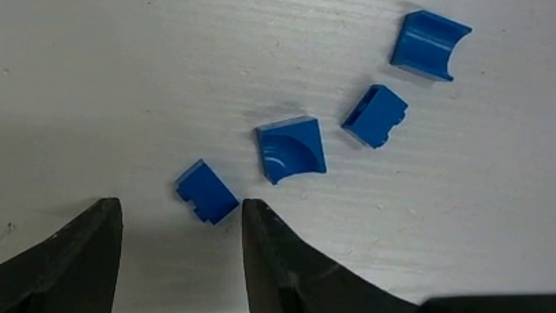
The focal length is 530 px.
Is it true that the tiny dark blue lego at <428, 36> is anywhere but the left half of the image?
yes
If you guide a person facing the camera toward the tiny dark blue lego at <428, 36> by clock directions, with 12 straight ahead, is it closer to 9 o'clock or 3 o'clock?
9 o'clock
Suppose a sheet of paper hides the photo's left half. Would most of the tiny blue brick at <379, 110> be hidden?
no
